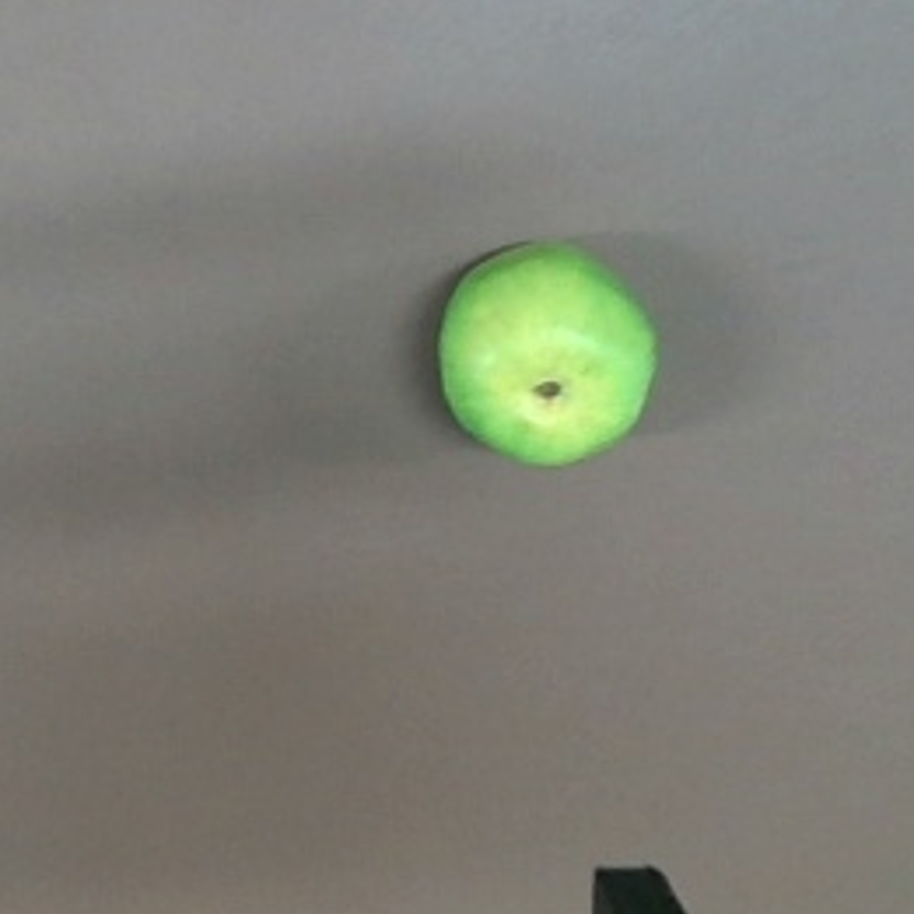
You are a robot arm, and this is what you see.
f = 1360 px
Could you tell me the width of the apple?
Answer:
75 mm.
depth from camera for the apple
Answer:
466 mm.
